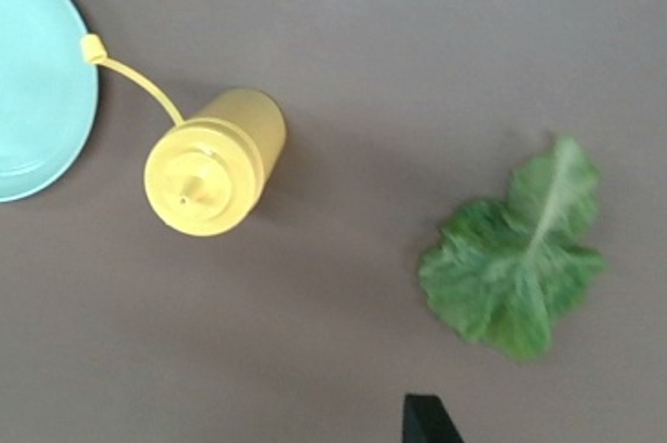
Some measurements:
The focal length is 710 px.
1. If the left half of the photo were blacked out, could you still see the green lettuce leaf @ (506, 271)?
yes
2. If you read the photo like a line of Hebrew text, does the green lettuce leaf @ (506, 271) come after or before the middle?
before
